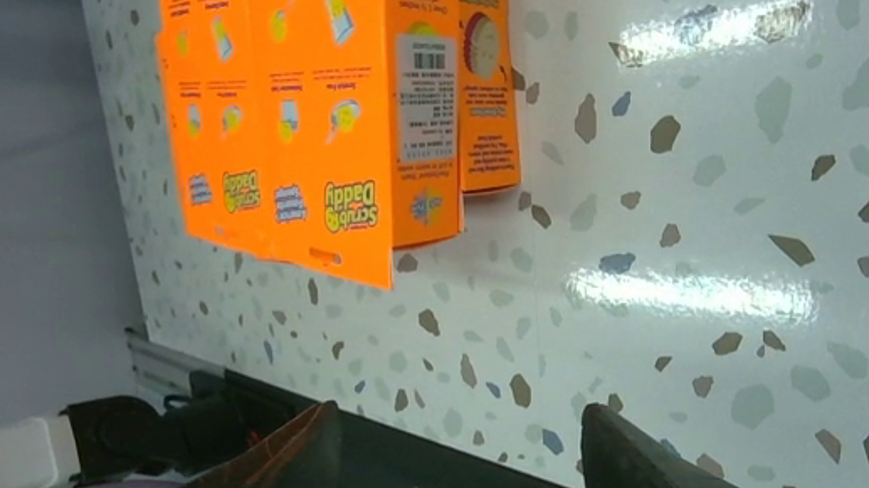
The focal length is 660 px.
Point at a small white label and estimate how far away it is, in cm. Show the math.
Position in the image: (424, 56)
Endpoints: (426, 36), (426, 160)
Size in pixels = 160 - 36 = 124 px
Actual size ≈ 4.8 cm
Distance from the camera = focal length × actual size / size in pixels = 660 × 4.8 / 124 = 25.5 cm
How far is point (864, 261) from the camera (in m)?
0.231
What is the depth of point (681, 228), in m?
0.277
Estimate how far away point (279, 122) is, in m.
0.317
